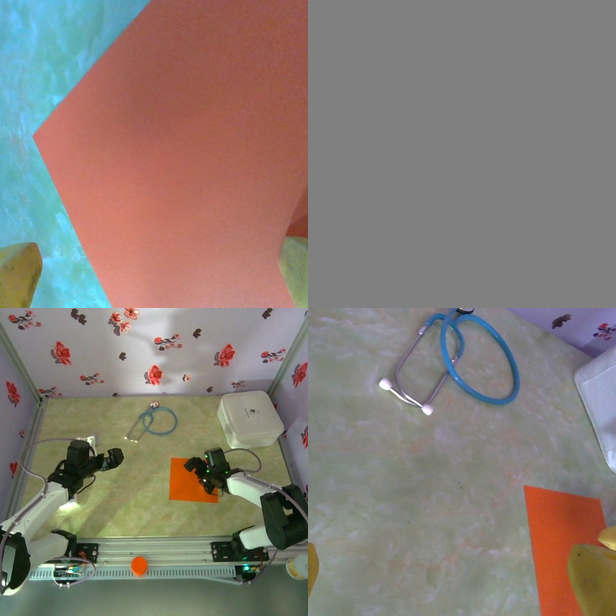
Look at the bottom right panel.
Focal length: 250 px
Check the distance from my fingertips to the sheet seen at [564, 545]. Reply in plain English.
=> Straight-line range from the fingertips to the sheet seen at [564, 545]: 33.0 centimetres.
